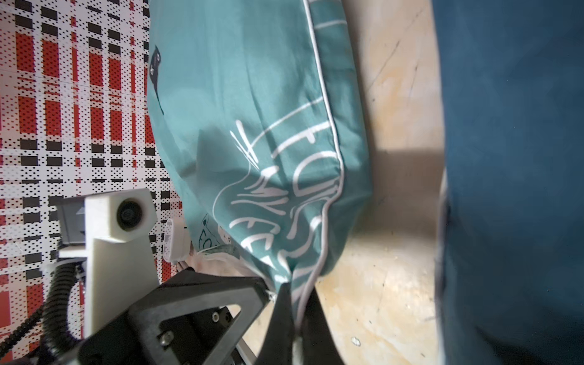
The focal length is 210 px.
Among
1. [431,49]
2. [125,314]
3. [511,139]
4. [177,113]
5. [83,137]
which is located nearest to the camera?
[511,139]

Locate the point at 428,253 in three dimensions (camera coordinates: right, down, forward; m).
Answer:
(0.075, 0.036, 0.114)

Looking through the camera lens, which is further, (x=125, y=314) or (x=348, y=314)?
(x=348, y=314)

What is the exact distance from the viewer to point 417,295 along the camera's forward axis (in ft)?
0.39

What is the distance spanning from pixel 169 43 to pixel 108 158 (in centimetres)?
47.5

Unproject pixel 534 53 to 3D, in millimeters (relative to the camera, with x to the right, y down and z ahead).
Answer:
(84, -42, 72)

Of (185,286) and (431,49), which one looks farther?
(185,286)

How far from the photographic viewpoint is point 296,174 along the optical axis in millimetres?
148

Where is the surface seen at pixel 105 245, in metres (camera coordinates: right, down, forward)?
(-0.124, 0.040, 0.140)

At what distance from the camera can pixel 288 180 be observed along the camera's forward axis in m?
0.15

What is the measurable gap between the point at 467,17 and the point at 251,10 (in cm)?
11.2

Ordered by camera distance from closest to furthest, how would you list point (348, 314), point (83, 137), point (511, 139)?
point (511, 139)
point (348, 314)
point (83, 137)

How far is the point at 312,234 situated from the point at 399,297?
68 mm

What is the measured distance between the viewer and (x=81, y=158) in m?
0.49

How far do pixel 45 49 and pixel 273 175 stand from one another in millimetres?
643

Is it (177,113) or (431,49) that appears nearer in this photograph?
(431,49)

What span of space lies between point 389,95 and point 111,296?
21.2 centimetres

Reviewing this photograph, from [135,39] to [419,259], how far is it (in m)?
0.75

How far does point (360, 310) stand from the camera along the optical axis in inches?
5.81

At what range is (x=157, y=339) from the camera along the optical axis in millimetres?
128

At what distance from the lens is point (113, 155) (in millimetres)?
524

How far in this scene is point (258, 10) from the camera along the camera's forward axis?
127 millimetres

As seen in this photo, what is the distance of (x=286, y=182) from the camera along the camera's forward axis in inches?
6.00
